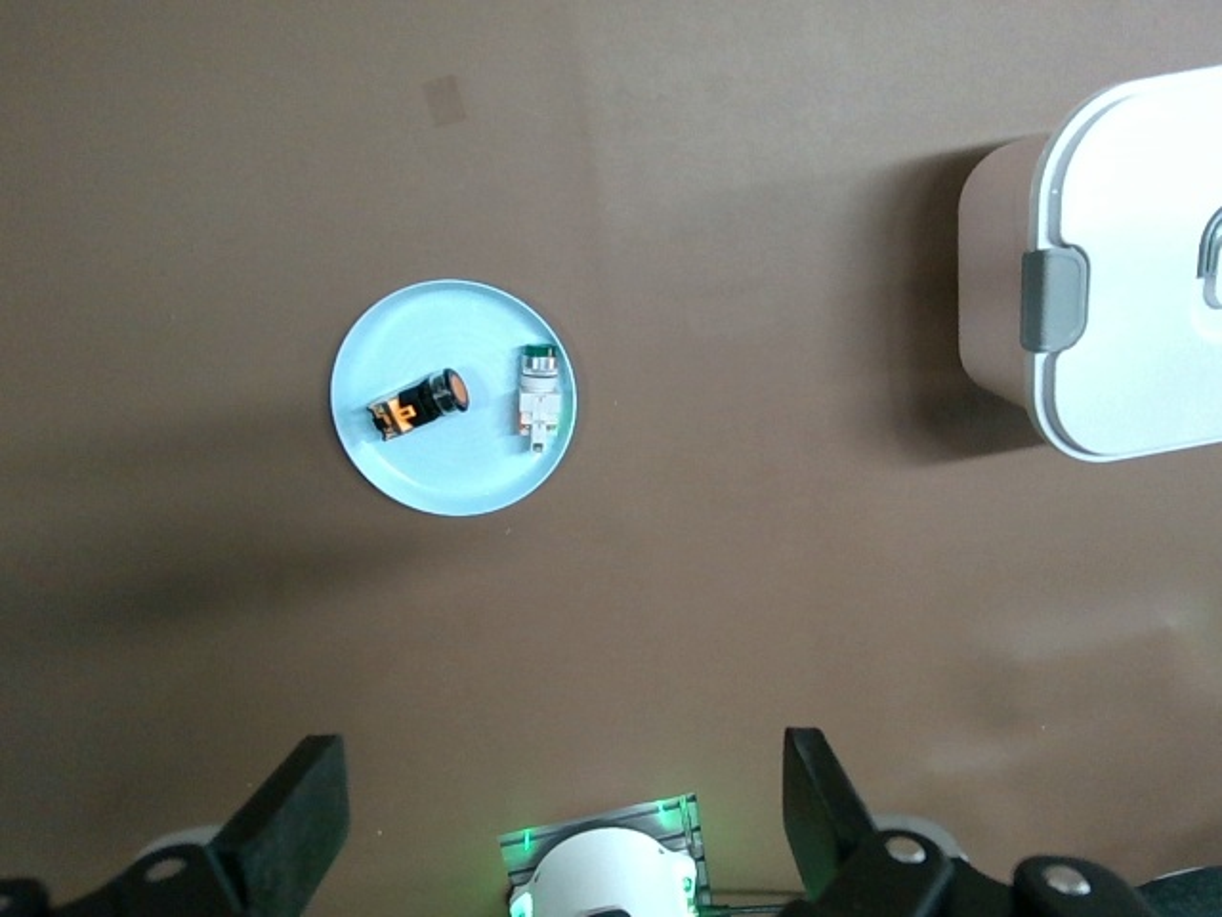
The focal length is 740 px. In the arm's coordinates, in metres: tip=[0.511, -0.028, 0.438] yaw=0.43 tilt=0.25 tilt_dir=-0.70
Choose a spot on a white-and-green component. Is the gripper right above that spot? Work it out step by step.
White-and-green component: pixel (539, 396)
Spot straight below the gripper: (540, 379)
Error right in the image ≈ -0.001 m
Error up in the image ≈ -0.012 m
Image right, in the arm's axes = (cos(yaw), sin(yaw)) = (cos(0.43), sin(0.43)) = (0.909, 0.417)
Image up, in the arm's axes = (-sin(yaw), cos(yaw)) = (-0.417, 0.909)
Move = error right · image right + error up · image up = -0.001 · (0.909, 0.417) + (-0.012) · (-0.417, 0.909) = (0.004, -0.011) m
Target = tip + move = (0.511, -0.028) + (0.004, -0.011) = (0.515, -0.039) m
Distance to move = √(0.004² + (-0.011)²) = 0.012 m
Lined up (within 0.02 m)? 0.012 < 0.02, so yes
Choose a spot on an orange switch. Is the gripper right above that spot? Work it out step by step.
Orange switch: pixel (417, 405)
Spot straight below the gripper: (540, 379)
Error right in the image ≈ -0.091 m
Error up in the image ≈ -0.014 m
Image right, in the arm's axes = (cos(yaw), sin(yaw)) = (cos(0.43), sin(0.43)) = (0.909, 0.417)
Image up, in the arm's axes = (-sin(yaw), cos(yaw)) = (-0.417, 0.909)
Move = error right · image right + error up · image up = -0.091 · (0.909, 0.417) + (-0.014) · (-0.417, 0.909) = (-0.077, -0.051) m
Target = tip + move = (0.511, -0.028) + (-0.077, -0.051) = (0.434, -0.079) m
Distance to move = √((-0.077)² + (-0.051)²) = 0.092 m
Lined up (within 0.02 m)? 0.092 ≥ 0.02, so no
